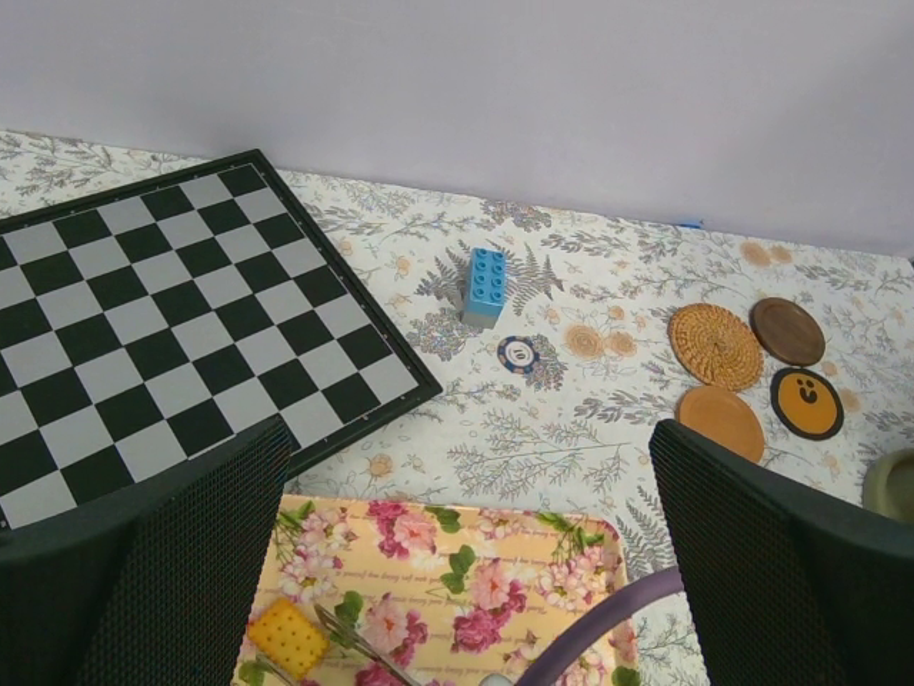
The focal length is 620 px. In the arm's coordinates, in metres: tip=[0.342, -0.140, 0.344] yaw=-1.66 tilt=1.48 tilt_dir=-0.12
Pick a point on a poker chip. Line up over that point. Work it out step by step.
Poker chip: pixel (517, 353)
Going straight down, the gripper lands at: (354, 642)
Error right in the picture ≈ 0.123 m
Error up in the picture ≈ 0.254 m
Picture right, in the arm's axes = (cos(yaw), sin(yaw)) = (cos(-1.66), sin(-1.66)) = (-0.089, -0.996)
Picture up, in the arm's axes = (-sin(yaw), cos(yaw)) = (0.996, -0.089)
Move = error right × picture right + error up × picture up = 0.123 × (-0.089, -0.996) + 0.254 × (0.996, -0.089) = (0.242, -0.145) m
Target = tip + move = (0.342, -0.140) + (0.242, -0.145) = (0.584, -0.285) m
Length of the move = √(0.242² + (-0.145)²) = 0.282 m
Lined up to begin with (within 0.02 m)? 0.282 ≥ 0.02, so no
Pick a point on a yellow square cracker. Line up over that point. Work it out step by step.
Yellow square cracker: pixel (283, 632)
Going straight down, the gripper lands at: (354, 642)
Error right in the picture ≈ -0.047 m
Error up in the picture ≈ 0.004 m
Picture right, in the arm's axes = (cos(yaw), sin(yaw)) = (cos(-1.66), sin(-1.66)) = (-0.089, -0.996)
Picture up, in the arm's axes = (-sin(yaw), cos(yaw)) = (0.996, -0.089)
Move = error right × picture right + error up × picture up = -0.047 × (-0.089, -0.996) + 0.004 × (0.996, -0.089) = (0.008, 0.046) m
Target = tip + move = (0.342, -0.140) + (0.008, 0.046) = (0.350, -0.094) m
Length of the move = √(0.008² + 0.046²) = 0.047 m
Lined up to begin with (within 0.02 m)? 0.047 ≥ 0.02, so no
